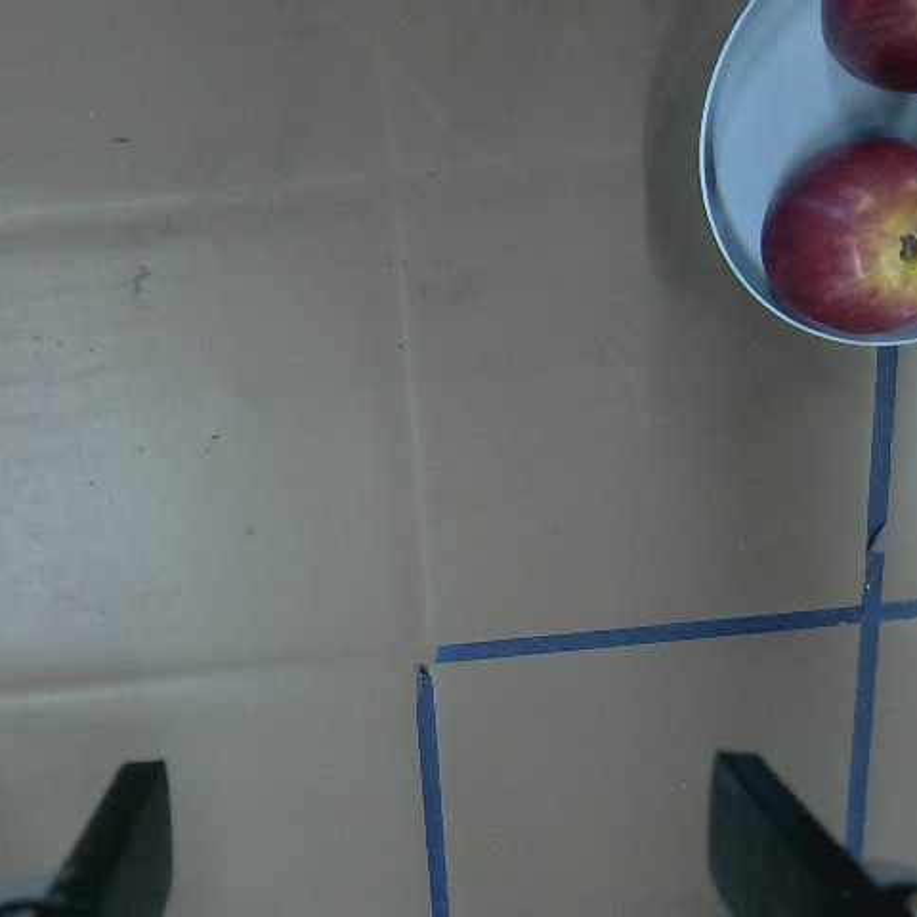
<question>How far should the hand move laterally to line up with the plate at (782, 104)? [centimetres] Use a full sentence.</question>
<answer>The TCP must translate sideways to align with the plate, by 17.1 centimetres to the right.</answer>
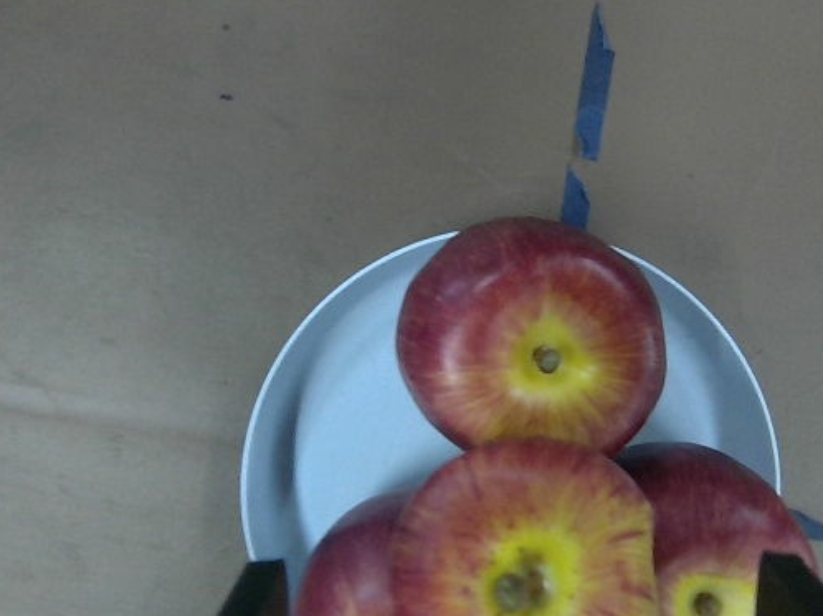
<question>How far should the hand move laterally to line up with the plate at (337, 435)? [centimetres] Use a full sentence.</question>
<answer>The TCP must translate sideways to align with the plate, by 5.7 centimetres to the left.</answer>
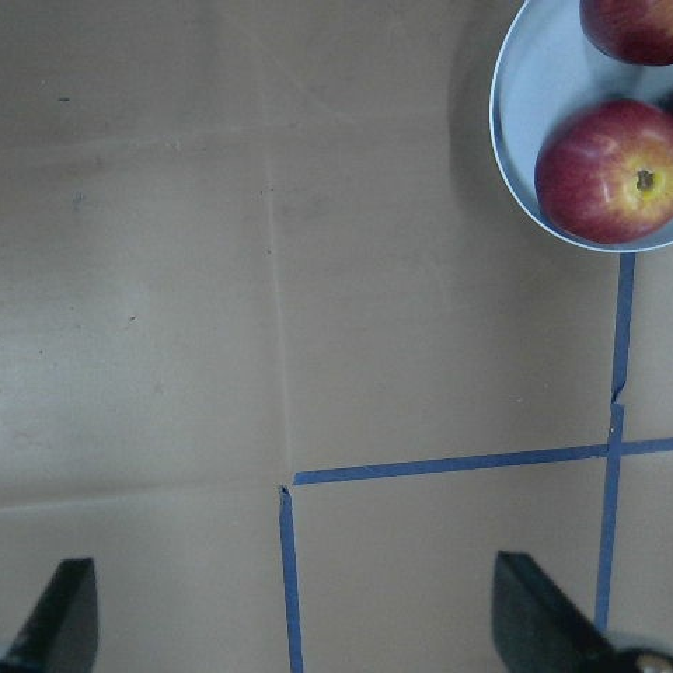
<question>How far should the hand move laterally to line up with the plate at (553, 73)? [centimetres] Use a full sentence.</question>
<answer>The TCP must translate sideways to align with the plate, by 17.4 centimetres to the right.</answer>
